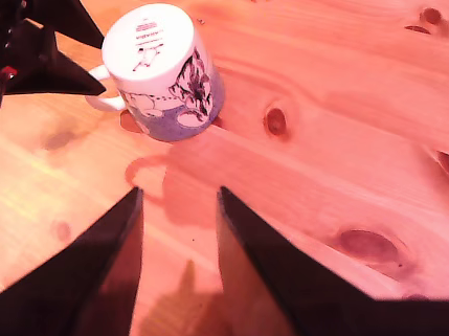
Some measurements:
Range to the cup? Round it.
0.33 metres
I'm curious how wide the cup is. Round it.
0.11 metres
